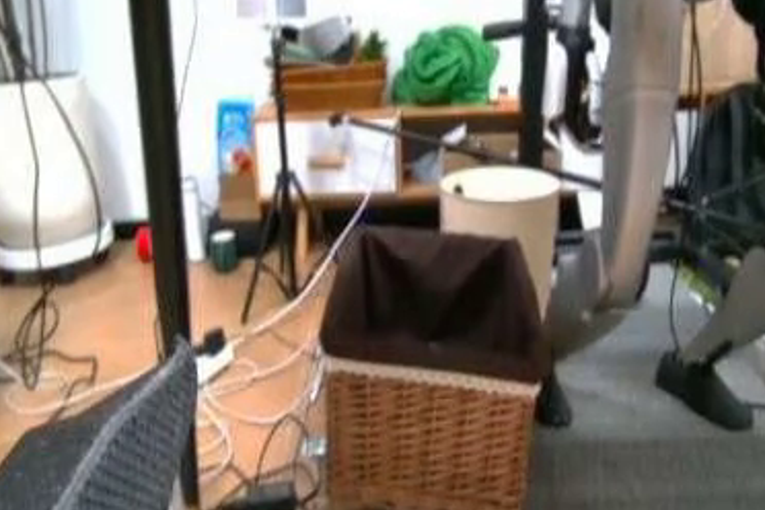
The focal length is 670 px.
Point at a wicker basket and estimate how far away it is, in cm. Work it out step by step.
Pixel: (430, 445)
Endpoints: (330, 430), (527, 458)
Size in pixels = √((527 − 330)² + (458 − 430)²) = 199 px
Real size ≈ 28.4 cm
Depth = focal length × real size / size in pixels = 670 × 28.4 / 199 = 95.6 cm
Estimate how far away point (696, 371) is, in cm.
124.4
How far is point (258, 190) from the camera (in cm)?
231.3
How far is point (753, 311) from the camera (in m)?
1.11
